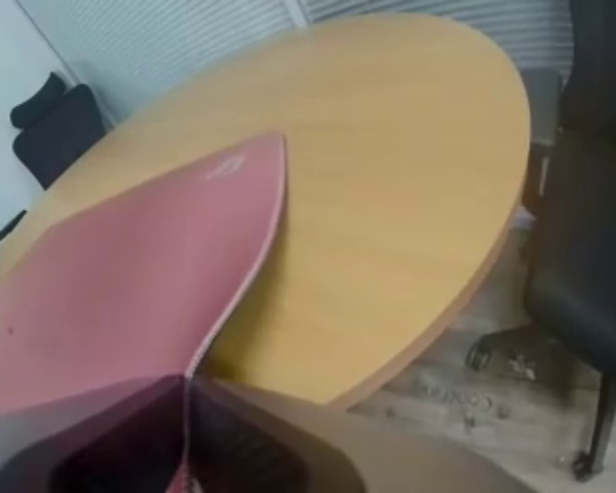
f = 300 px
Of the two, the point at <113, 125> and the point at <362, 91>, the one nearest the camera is the point at <362, 91>.
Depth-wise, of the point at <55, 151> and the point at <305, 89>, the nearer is the point at <305, 89>.
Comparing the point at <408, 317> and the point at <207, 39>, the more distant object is the point at <207, 39>.
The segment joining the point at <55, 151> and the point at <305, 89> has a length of 1340 millimetres.
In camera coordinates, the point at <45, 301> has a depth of 221 millimetres.
